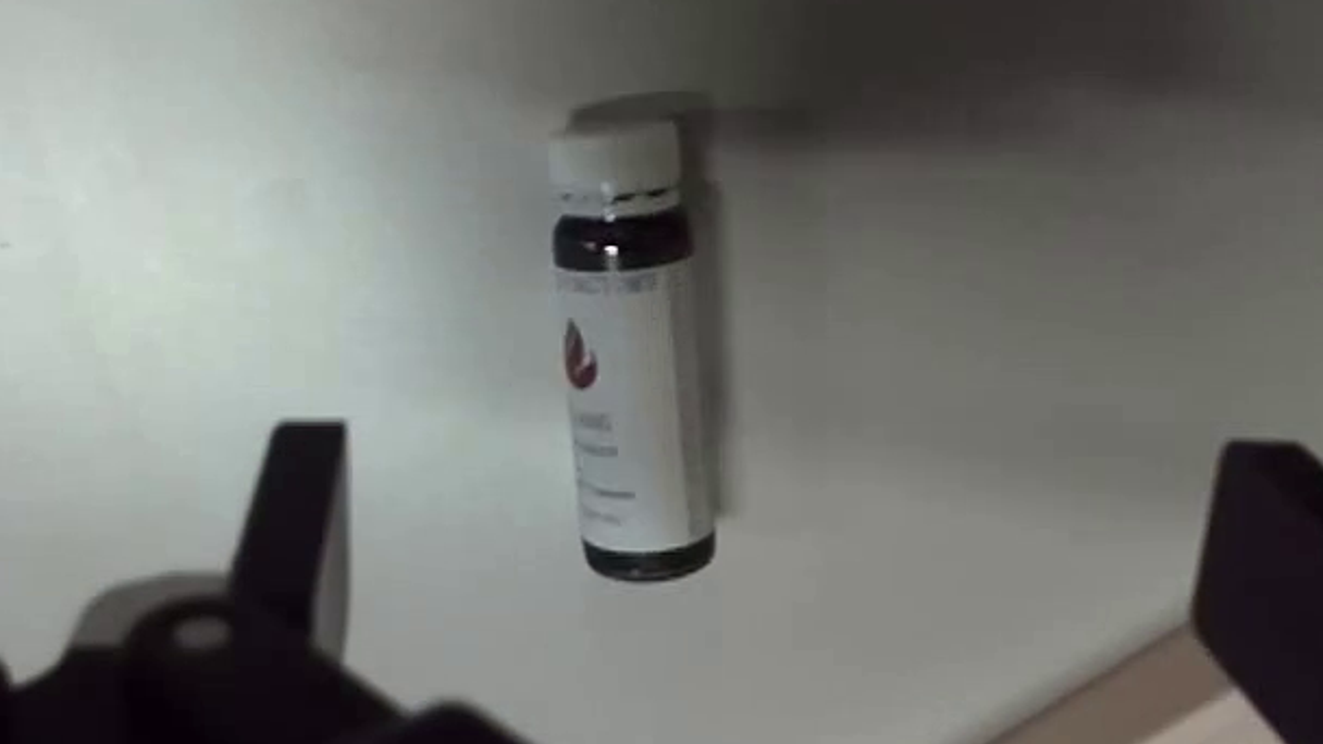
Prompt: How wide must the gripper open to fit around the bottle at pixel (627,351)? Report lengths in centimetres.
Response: 2.3

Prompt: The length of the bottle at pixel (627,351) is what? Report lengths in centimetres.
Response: 7.8

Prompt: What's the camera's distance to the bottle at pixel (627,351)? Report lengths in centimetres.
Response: 26.5

